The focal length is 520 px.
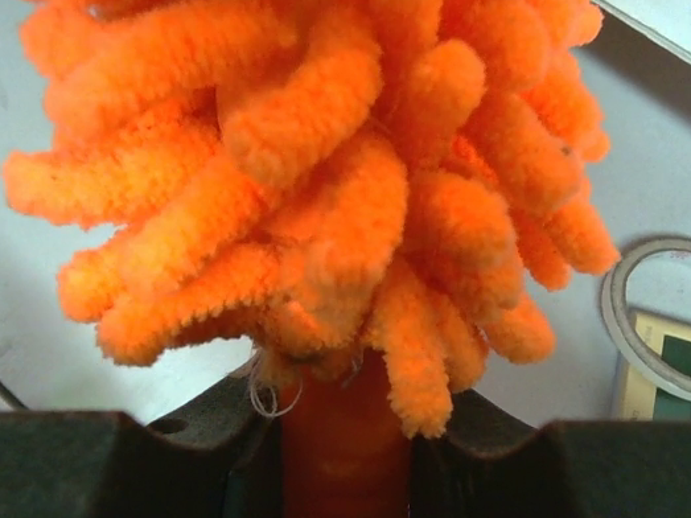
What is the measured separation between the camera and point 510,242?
68mm

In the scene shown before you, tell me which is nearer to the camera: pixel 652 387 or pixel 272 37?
pixel 272 37

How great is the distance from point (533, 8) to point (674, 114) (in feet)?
1.039

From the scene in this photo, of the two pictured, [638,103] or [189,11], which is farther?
[638,103]

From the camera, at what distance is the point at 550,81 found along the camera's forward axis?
2.93 inches

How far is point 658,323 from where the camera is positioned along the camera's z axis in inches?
11.06

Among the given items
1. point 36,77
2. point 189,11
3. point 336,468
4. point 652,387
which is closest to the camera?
point 189,11

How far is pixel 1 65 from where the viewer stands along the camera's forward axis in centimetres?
31.8

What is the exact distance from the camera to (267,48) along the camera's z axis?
63 millimetres

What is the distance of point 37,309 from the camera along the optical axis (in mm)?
285

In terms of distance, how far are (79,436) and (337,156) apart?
44 mm

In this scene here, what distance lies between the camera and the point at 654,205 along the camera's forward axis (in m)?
0.308

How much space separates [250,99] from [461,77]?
0.083ft

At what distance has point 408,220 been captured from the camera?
0.227 feet

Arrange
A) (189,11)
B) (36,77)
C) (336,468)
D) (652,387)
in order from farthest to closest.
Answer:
(36,77) → (652,387) → (336,468) → (189,11)

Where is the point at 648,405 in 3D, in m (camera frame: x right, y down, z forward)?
(0.159, 0.077, 0.268)

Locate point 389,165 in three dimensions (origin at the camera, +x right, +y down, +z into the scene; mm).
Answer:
(6, -12, 67)

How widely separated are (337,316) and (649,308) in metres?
0.283

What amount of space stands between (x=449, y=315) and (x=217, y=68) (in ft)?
0.148

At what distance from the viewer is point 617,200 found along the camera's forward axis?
308mm

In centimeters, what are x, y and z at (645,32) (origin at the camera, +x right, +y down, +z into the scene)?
(10.7, -8.1, 18.5)

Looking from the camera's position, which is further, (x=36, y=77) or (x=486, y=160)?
(x=36, y=77)

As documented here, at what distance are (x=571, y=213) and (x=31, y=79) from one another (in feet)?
1.122
